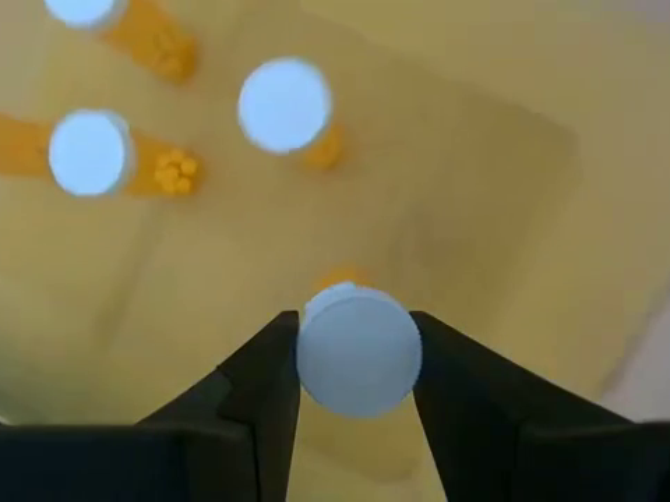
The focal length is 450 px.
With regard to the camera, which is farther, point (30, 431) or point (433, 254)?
point (433, 254)

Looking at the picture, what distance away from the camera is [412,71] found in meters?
0.187

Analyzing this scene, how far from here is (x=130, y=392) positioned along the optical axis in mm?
212

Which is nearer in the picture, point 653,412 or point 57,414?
point 653,412

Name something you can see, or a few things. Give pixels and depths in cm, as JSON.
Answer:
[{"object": "white cap", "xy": [356, 347], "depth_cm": 9.5}]

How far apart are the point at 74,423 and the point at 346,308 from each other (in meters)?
0.194

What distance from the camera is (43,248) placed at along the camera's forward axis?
210mm

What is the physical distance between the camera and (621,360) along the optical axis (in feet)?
0.618

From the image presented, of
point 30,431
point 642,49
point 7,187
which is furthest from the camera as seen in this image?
point 7,187

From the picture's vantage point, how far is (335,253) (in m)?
0.196

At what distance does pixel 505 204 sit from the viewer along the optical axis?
0.187m

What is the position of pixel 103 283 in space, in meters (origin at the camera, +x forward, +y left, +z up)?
(0.208, 0.110, -0.016)

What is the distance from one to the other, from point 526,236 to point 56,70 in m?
0.221

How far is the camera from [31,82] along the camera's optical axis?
20.4 cm

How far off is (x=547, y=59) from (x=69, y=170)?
18.1 centimetres

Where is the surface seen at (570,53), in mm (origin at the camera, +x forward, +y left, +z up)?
(181, -92, 77)

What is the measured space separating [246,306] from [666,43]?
0.198 m

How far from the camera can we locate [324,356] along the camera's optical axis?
0.314ft
